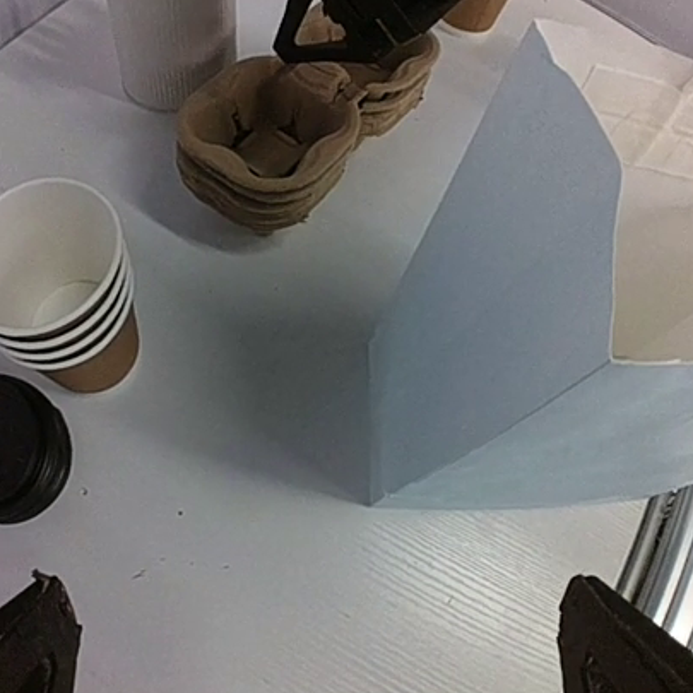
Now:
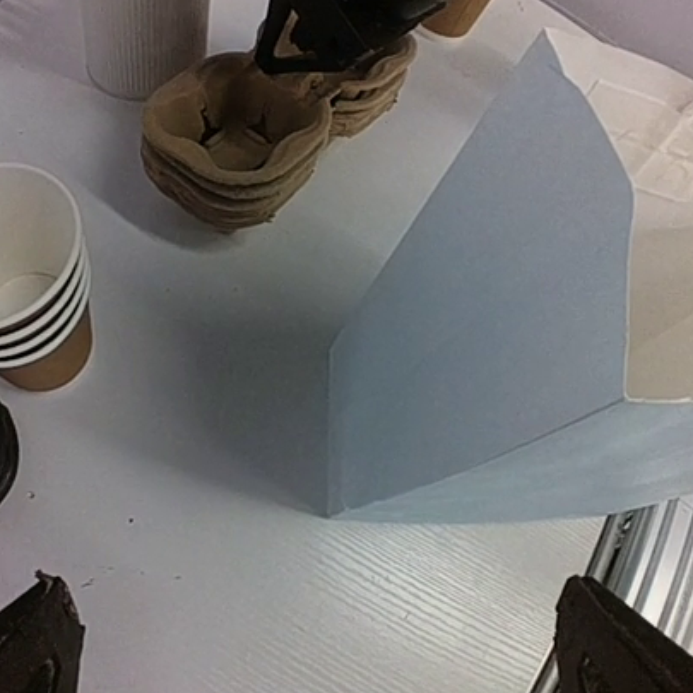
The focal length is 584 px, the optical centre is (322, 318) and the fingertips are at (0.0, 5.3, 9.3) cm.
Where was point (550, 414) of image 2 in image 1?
[551, 383]
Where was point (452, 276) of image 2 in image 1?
[468, 262]
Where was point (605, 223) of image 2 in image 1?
[597, 200]
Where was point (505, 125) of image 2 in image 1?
[506, 116]
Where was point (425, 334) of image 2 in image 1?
[448, 320]
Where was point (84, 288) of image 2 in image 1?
[128, 292]
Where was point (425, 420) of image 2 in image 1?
[451, 401]
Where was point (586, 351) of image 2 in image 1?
[581, 322]
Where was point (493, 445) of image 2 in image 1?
[505, 418]
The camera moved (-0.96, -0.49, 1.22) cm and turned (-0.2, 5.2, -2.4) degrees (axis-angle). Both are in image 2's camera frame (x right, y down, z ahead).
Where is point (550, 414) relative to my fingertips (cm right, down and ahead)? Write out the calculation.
In image 1: (551, 383)
Lens distortion: large, but it mostly cancels out here
Corrected for the turn = (551, 383) rotated by (0.2, -5.2, 2.4) degrees = (489, 387)
Shift in x = 489 - 550 = -61 px
Pixels from centre = 489 - 322 = 167 px
Depth = (focal length × move right - pixels from centre × move ahead) / shift = (584 × (-0.96) - 167 × 1.22) / (-61) = (-560.64 - 203.74) / (-61) = -764.38 / (-61) = 12.5 cm
Right of the camera ≈ 5.2 cm
Down from the camera ≈ 2.2 cm
From the fingertips = (right, down, depth) - fingertips = (5.2, 2.2, 12.5) - (0.0, 5.3, 9.3) = (5.2, -3.1, 3.2) cm
Between the fingers? no
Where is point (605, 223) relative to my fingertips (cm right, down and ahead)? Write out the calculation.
In image 1: (597, 200)
Lens distortion: large, but it mostly cancels out here
Corrected for the turn = (597, 200) rotated by (0.2, -5.2, 2.4) degrees = (539, 212)
Shift in x = 539 - 605 = -66 px
Pixels from centre = 539 - 322 = 217 px
Depth = (focal length × move right - pixels from centre × move ahead) / shift = (584 × (-0.96) - 217 × 1.22) / (-66) = (-560.64 - 264.74) / (-66) = -825.38 / (-66) = 12.5 cm
Right of the camera ≈ 6.7 cm
Down from the camera ≈ -2.2 cm
From the fingertips = (right, down, depth) - fingertips = (6.7, -2.2, 12.5) - (0.0, 5.3, 9.3) = (6.7, -7.5, 3.2) cm
Between the fingers? no
